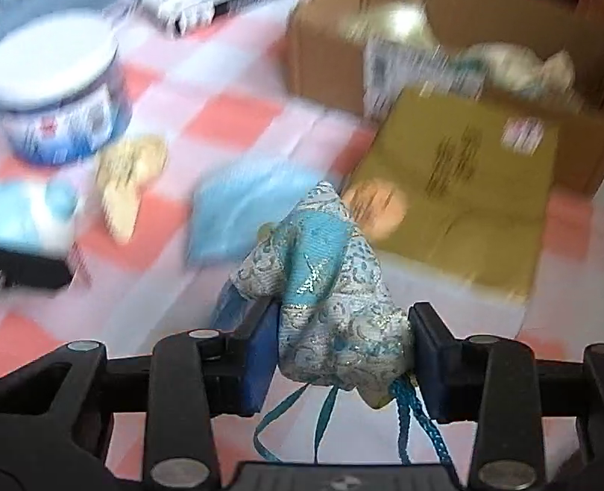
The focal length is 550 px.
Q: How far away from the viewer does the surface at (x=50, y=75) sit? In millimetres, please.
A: 312 millimetres
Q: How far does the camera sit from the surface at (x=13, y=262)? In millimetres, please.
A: 194 millimetres
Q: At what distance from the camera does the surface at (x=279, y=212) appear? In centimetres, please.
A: 28.4 centimetres
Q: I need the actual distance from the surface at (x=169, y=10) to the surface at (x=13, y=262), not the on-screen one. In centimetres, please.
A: 34.1 centimetres
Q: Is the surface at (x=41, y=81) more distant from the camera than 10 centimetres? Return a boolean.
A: true
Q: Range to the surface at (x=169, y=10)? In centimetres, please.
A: 45.8 centimetres
